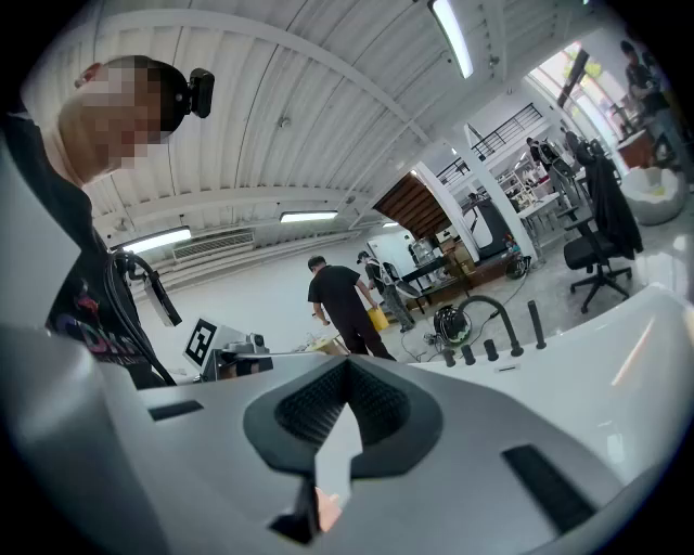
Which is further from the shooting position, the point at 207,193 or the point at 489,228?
the point at 489,228

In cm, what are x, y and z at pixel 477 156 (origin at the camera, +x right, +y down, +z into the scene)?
(229.9, -212.0, 200.3)

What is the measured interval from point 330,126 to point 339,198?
1.381 metres

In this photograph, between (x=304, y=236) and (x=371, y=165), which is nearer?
(x=371, y=165)

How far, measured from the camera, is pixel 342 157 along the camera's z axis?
2340 mm

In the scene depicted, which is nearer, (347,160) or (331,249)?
(347,160)

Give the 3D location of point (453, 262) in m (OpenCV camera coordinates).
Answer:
(2.092, -0.287, 2.841)

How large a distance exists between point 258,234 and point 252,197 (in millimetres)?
1057

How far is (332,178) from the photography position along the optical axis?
269.0 cm

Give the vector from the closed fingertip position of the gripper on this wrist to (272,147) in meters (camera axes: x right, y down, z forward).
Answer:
(-0.924, -1.700, 1.545)

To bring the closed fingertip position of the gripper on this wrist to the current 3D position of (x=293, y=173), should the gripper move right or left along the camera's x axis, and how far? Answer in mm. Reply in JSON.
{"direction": "left", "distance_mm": 806}

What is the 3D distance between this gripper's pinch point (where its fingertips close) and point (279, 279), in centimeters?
363.7

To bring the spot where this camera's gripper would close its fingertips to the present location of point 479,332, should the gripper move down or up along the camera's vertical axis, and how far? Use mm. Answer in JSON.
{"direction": "down", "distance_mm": 573}

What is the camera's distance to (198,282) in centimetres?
249.2

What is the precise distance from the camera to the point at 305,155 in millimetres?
2002

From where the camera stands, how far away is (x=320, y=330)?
3.461 metres

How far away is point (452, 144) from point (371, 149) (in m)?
1.584

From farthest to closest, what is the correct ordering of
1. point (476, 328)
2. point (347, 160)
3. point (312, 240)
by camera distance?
point (312, 240) → point (347, 160) → point (476, 328)

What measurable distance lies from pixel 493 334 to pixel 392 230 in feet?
13.910

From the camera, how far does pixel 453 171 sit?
121.44 inches

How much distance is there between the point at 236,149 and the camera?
1.410 meters

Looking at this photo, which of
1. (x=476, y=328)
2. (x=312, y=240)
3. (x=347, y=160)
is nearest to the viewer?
(x=476, y=328)

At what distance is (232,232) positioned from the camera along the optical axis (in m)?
2.465

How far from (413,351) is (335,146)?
3176 millimetres

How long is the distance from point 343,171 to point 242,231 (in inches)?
82.88

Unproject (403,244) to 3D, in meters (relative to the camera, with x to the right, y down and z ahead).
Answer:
(1.776, -1.021, 4.818)

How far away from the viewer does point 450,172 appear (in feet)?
10.335
